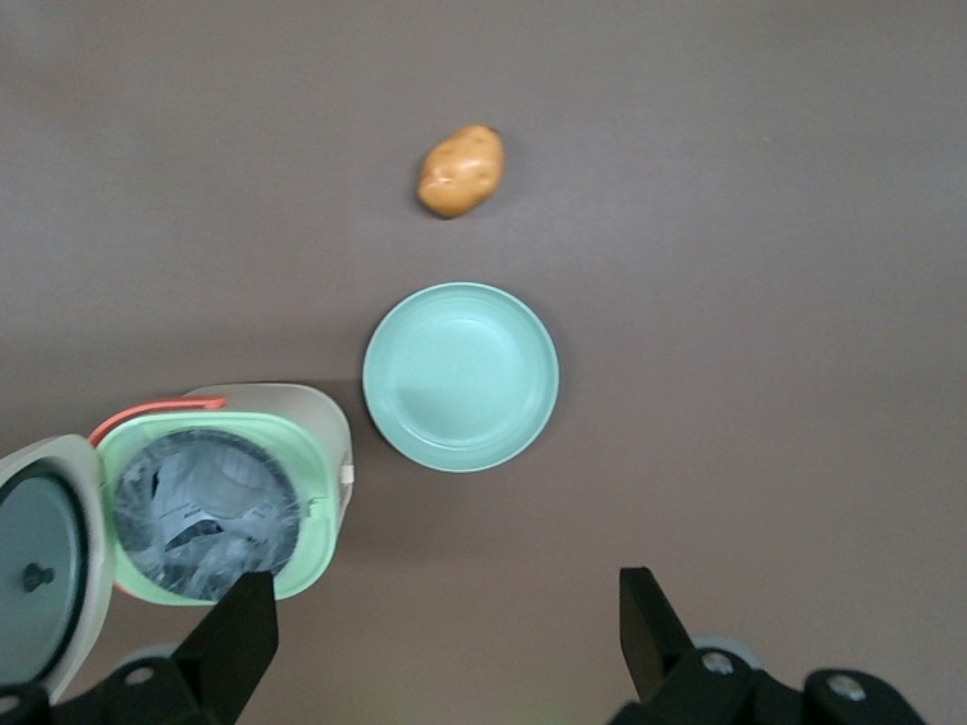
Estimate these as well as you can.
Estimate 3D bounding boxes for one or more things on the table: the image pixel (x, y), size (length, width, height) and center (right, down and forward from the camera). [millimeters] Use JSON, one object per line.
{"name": "light blue plate", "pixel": [458, 376], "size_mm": [196, 195, 20], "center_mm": [-23, 16, 615]}

